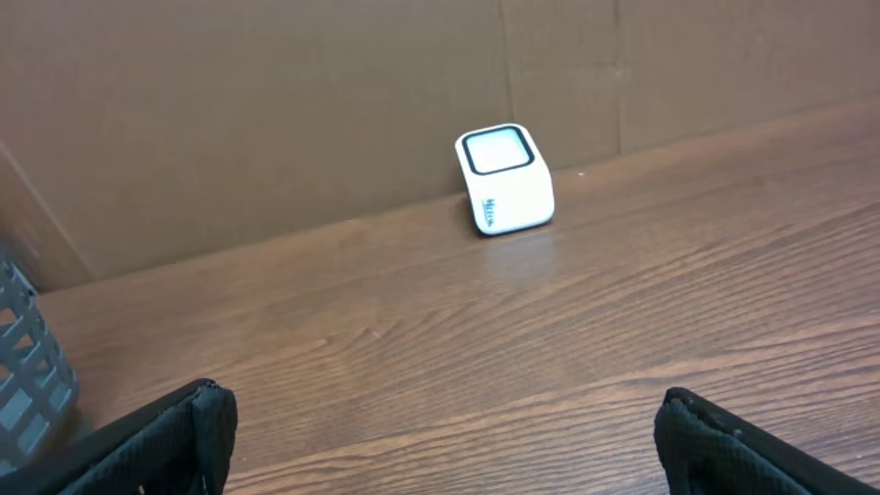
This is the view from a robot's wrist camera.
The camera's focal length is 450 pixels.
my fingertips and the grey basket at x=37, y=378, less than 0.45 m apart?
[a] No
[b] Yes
b
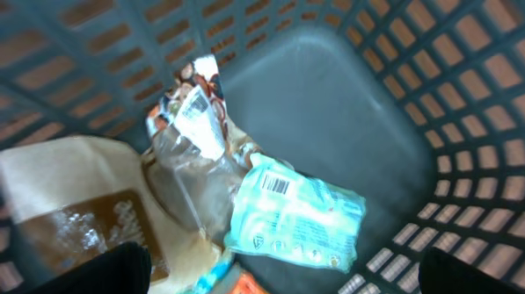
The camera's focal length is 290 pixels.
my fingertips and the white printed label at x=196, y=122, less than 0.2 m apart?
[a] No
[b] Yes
b
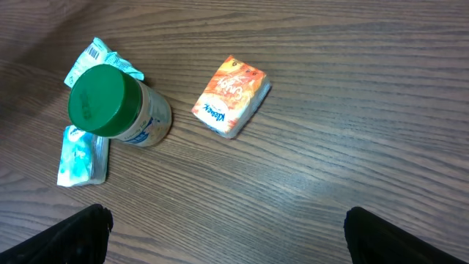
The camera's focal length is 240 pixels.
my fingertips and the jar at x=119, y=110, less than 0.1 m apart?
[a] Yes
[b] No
b
